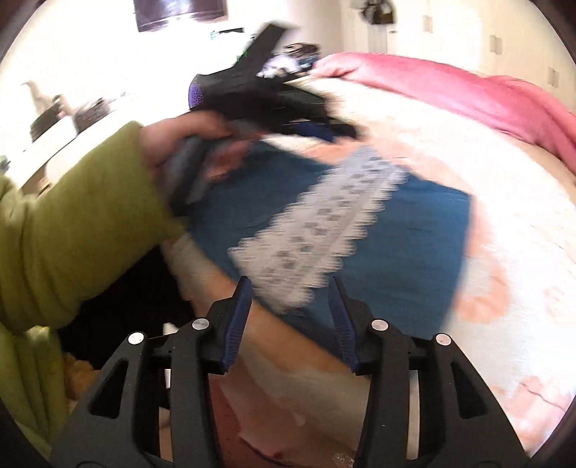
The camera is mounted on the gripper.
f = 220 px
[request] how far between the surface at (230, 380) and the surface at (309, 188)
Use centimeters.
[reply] 21.8 cm
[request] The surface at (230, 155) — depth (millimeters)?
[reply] 196 mm
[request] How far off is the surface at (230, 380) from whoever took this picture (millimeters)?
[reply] 147 mm
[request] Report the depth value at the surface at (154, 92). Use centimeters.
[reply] 107.1 cm
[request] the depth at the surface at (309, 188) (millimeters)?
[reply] 258 mm
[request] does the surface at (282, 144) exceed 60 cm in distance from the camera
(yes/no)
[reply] no
